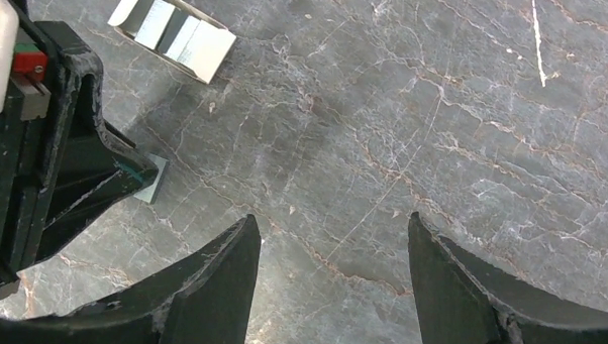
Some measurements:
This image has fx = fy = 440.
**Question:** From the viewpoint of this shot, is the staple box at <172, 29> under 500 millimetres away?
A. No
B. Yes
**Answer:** B. Yes

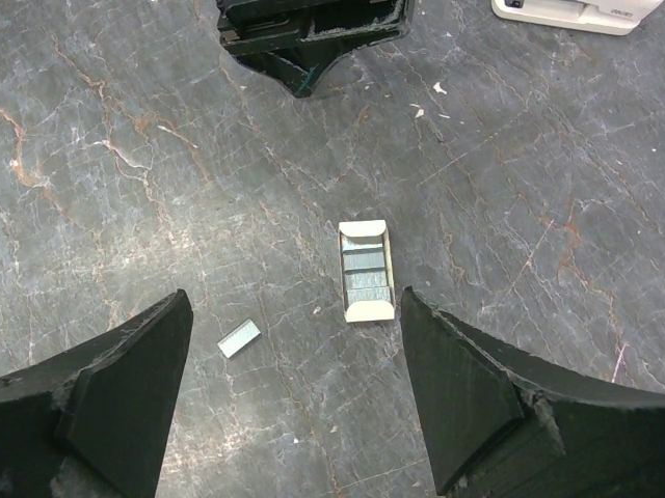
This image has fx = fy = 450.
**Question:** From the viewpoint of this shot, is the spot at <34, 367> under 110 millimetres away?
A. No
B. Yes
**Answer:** B. Yes

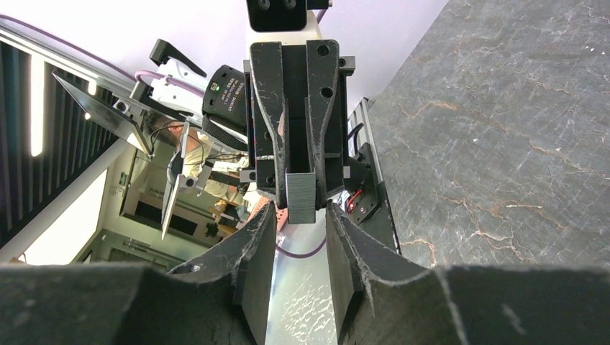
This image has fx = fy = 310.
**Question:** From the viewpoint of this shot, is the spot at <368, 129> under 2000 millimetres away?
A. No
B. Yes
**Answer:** B. Yes

